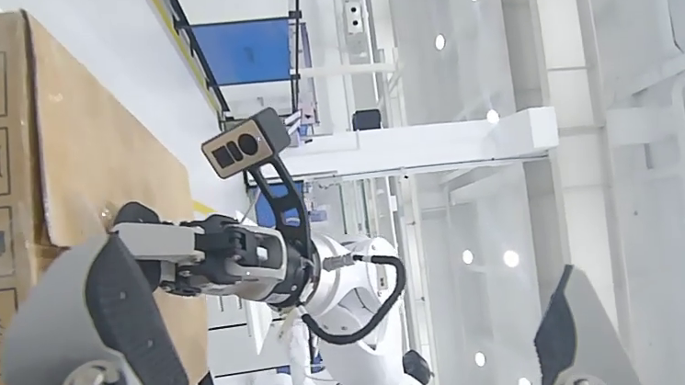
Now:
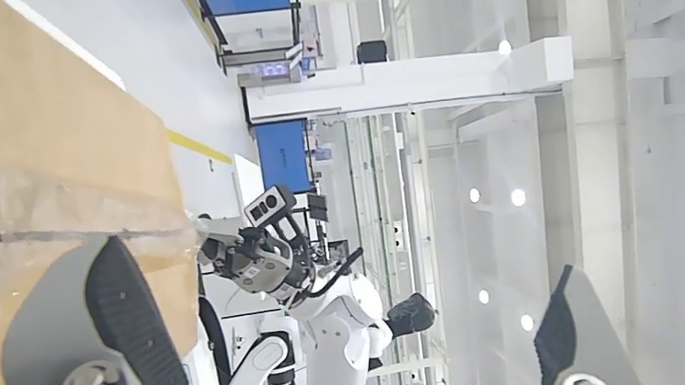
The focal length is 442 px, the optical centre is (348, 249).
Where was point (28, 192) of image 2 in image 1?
[94, 216]
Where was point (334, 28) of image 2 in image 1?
[330, 98]
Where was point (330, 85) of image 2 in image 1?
[327, 150]
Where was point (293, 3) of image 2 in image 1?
[293, 75]
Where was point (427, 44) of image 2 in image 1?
[418, 114]
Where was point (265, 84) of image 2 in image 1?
hidden
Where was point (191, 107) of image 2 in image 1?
[193, 168]
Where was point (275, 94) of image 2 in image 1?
hidden
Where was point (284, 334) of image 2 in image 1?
out of view
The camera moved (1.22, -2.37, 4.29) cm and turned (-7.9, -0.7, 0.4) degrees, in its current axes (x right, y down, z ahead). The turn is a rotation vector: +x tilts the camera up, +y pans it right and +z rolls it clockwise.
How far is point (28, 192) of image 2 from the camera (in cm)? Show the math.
Match in image 1: (94, 216)
Lens distortion: too large to triangulate
Depth ~ 20.4 cm
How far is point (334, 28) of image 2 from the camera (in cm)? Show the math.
Match in image 1: (330, 98)
Lens distortion: small
Corrected for the turn = (330, 98) rotated by (7.9, 0.7, -0.4) degrees = (333, 26)
Parallax in y = 26 - 28 = -2 px, too small to triangulate
Depth ~ 629.8 cm
